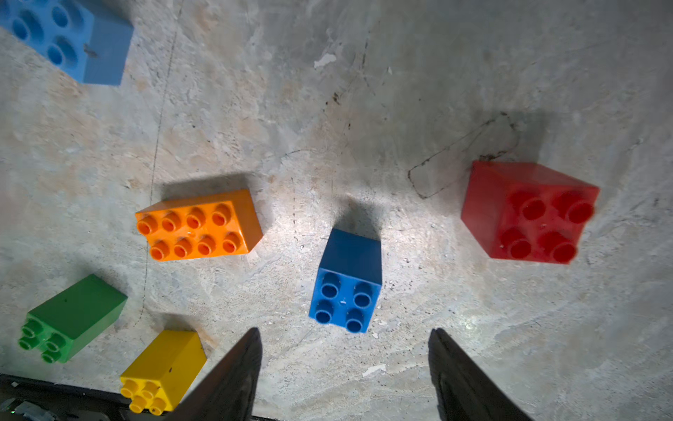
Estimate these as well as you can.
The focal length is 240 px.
### After a 40 millimeters push forward along its pointing axis, is the end effector still shy of the blue brick at pixel [73, 31]? True or false?
True.

### After a 20 millimeters push forward along its pointing axis, is the end effector still shy of the green studded brick at pixel [64, 323]? True or false?
True.

### which direction should the robot hand go, and how much, to face the blue brick at pixel [73, 31] straight on
Roughly is fine.
Left 119 millimeters and up 106 millimeters.

